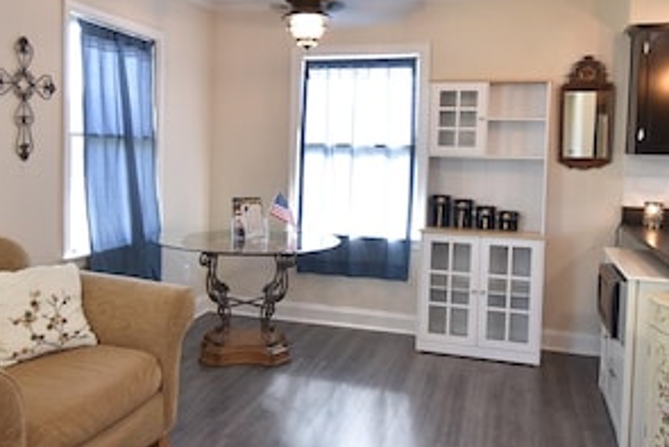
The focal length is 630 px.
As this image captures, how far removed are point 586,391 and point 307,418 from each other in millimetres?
1719

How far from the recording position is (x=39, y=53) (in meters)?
3.21

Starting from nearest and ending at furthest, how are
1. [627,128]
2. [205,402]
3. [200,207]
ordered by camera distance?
[205,402], [627,128], [200,207]

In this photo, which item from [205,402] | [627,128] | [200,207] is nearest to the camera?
[205,402]

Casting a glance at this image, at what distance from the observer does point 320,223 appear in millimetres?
4946

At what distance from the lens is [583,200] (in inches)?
176

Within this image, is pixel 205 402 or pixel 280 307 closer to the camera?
pixel 205 402

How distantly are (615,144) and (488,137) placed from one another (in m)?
0.84

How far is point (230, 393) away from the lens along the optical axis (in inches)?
142

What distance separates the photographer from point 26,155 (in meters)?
3.16

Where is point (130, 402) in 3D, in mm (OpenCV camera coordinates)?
(-824, 711, 2500)

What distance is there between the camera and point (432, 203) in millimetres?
4665

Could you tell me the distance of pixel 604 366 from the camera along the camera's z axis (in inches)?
145

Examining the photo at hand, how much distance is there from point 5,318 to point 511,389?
9.22 feet

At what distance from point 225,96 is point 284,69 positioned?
56 cm

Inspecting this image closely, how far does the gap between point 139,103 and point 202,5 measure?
1.27 m

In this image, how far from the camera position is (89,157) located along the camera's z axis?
365cm

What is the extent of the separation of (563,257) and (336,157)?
5.87 feet

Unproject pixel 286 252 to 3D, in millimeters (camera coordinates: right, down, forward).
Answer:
(-290, 164, 3668)

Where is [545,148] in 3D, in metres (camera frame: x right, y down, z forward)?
(1.43, -0.52, 4.37)

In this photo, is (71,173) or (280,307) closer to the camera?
(71,173)

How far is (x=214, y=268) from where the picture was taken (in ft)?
13.7

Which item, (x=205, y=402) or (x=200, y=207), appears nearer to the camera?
(x=205, y=402)
